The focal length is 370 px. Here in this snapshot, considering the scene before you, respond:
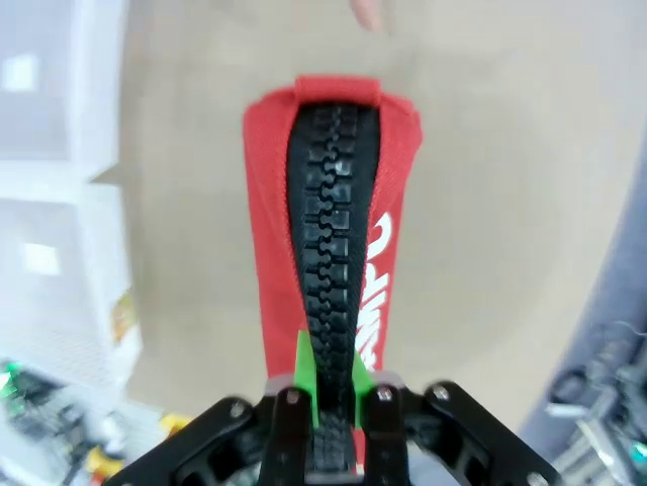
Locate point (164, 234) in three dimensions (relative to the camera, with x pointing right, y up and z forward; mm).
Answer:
(-148, 13, 317)

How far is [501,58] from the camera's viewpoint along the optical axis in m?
0.246

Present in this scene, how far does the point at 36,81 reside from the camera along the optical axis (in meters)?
0.254

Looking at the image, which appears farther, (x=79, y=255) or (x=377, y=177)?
(x=79, y=255)

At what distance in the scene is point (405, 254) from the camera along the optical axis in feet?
1.043

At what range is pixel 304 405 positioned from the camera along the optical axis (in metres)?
0.100

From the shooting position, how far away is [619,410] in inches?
62.45

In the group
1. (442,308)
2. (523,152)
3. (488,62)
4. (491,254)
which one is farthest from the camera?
(442,308)

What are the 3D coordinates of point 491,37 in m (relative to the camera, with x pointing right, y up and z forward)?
(0.133, 0.168, 0.240)

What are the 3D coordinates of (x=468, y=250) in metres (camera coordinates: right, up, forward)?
(0.129, -0.002, 0.314)

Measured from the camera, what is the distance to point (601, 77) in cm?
24.1

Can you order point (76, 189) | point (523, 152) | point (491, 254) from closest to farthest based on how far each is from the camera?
point (76, 189) → point (523, 152) → point (491, 254)

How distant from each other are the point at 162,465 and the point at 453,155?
28.4 cm

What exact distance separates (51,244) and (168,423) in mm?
370

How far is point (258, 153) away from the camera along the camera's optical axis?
0.357 feet

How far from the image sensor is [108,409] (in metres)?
0.618

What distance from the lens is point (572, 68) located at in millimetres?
242

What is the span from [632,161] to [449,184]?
0.210 meters

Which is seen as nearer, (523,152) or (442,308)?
(523,152)

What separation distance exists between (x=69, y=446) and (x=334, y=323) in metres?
0.904

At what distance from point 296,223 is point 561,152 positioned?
0.289m

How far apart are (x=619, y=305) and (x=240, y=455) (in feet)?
6.446
